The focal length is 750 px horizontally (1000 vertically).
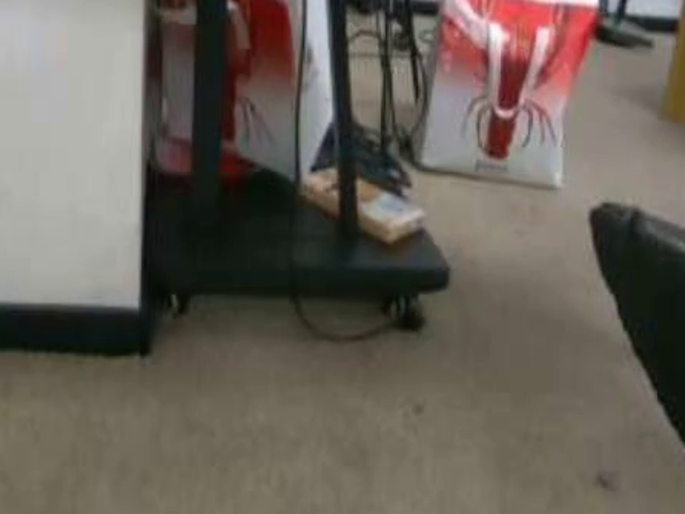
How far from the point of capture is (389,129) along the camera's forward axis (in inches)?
68.88

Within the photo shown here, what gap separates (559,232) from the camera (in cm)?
144.7

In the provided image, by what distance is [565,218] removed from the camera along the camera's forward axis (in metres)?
1.51

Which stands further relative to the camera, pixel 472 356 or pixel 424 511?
pixel 472 356

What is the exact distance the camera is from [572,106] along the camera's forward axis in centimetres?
219.7

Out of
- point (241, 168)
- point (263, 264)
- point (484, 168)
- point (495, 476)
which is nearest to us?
point (495, 476)

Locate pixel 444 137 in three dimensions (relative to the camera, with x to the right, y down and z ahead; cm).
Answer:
(20.8, -18.6, 158.1)

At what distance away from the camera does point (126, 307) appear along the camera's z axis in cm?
90.7

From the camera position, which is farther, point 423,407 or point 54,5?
point 423,407

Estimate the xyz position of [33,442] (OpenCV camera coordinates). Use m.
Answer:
(-0.331, 0.152, 0.770)

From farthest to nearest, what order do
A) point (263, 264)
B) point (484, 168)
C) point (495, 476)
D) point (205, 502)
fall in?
point (484, 168)
point (263, 264)
point (495, 476)
point (205, 502)

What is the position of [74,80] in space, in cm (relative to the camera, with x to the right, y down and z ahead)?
(-30.0, -14.9, 80.1)

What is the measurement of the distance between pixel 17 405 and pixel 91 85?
0.947 feet

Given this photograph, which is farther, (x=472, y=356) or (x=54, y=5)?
(x=472, y=356)

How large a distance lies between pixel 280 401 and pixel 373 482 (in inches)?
5.63

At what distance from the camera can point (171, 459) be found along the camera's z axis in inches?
31.23

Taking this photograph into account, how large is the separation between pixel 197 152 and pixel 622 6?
2.66 metres

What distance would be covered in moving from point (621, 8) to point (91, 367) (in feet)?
9.33

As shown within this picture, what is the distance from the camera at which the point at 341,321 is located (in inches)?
42.23

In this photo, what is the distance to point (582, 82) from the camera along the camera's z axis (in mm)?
2455

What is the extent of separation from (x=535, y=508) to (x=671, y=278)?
2.538 feet

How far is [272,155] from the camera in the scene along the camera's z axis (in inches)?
44.43

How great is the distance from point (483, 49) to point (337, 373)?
74.2cm
